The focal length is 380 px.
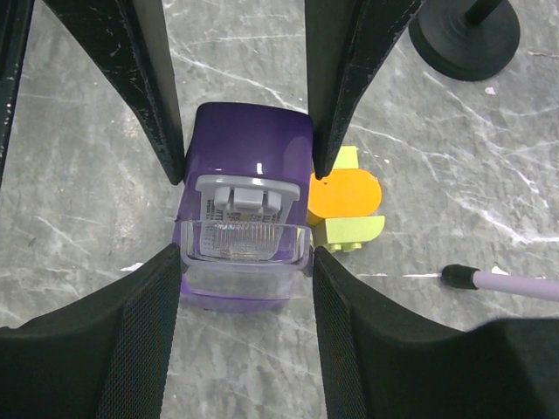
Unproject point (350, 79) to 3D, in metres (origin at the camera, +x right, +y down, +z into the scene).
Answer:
(0.020, -0.036, 0.106)

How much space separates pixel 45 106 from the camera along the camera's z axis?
308 mm

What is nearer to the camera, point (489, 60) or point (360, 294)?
point (360, 294)

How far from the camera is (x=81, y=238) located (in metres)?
0.290

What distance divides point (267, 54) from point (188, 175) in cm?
26.5

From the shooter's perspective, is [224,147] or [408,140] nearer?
[224,147]

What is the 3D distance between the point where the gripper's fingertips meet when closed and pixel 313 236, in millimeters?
174

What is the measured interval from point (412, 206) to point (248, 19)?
0.755 feet

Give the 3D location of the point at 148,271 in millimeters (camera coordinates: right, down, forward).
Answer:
(-40, 19, 113)

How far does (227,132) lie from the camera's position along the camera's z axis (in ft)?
0.385

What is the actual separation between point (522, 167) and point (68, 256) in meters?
0.406

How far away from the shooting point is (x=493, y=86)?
37.9cm

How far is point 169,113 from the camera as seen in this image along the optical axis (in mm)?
115

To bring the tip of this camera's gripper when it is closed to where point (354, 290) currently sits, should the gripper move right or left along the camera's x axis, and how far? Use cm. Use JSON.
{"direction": "right", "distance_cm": 3.3}

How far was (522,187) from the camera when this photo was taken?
1.178ft

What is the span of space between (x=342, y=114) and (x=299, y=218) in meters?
0.038

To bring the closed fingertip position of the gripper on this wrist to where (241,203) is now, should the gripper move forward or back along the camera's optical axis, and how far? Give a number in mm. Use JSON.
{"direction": "back", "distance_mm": 30}

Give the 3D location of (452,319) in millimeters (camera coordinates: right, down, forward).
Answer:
(144, 92, 321)

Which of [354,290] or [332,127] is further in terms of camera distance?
[332,127]

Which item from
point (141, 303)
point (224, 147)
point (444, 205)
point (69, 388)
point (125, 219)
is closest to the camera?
point (69, 388)

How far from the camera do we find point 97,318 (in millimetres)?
77

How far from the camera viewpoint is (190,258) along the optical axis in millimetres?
125

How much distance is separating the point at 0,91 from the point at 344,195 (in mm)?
298

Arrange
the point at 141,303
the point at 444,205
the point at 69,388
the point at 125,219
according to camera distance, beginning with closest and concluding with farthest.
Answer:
the point at 69,388
the point at 141,303
the point at 125,219
the point at 444,205

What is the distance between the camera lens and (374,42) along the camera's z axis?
0.096 metres

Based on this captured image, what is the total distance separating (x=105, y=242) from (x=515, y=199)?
36.1 centimetres

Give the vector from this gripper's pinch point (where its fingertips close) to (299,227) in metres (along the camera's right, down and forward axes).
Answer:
(0.020, -0.012, -0.017)
